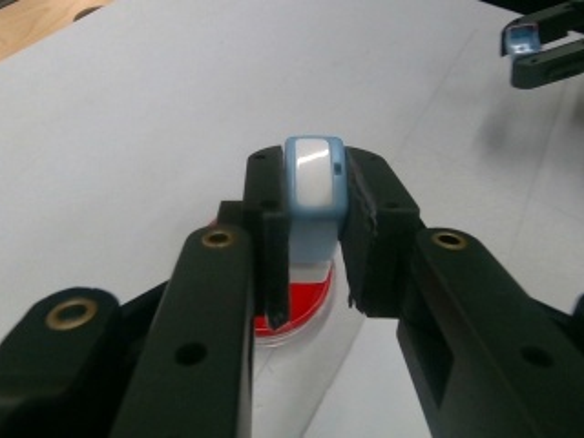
[INFO] pixel (271, 156) z distance from camera: 0.112 meters.
[INFO] pixel (484, 130) z distance from camera: 0.310 meters.
[INFO] pixel (429, 70) z distance from camera: 0.349 meters.
[INFO] pixel (104, 342) z distance from camera: 0.057 meters.
[INFO] pixel (418, 117) z distance from camera: 0.312 meters.
